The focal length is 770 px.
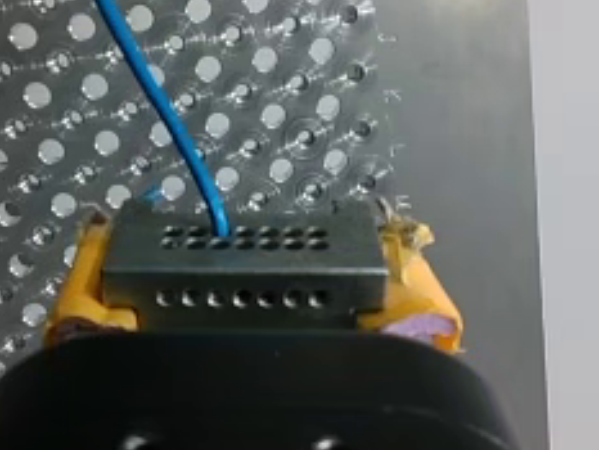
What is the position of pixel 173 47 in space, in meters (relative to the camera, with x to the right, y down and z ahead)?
(-0.047, -0.066, 0.285)

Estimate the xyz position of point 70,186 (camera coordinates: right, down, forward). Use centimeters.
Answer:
(-8.4, -1.4, 27.9)

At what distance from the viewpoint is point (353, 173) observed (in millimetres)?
313

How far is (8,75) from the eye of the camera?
0.869ft

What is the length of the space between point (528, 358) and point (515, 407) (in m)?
0.02

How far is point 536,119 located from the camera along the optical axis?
0.33 meters

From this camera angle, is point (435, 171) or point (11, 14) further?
point (435, 171)

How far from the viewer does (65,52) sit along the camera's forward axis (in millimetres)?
265

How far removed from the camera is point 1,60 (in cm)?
26.2

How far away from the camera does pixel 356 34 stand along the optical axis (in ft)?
0.97

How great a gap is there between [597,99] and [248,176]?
0.15 m

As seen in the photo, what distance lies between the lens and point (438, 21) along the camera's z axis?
0.30 meters

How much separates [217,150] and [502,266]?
131mm

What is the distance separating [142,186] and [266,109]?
0.185 feet

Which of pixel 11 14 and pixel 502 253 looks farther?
pixel 502 253

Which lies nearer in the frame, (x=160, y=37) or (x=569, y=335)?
(x=160, y=37)

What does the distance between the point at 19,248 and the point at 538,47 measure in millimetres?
219

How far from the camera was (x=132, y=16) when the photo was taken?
0.907 feet

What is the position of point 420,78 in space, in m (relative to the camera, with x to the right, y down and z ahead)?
(0.047, -0.057, 0.305)

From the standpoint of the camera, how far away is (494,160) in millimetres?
319

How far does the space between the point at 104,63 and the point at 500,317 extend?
0.20m
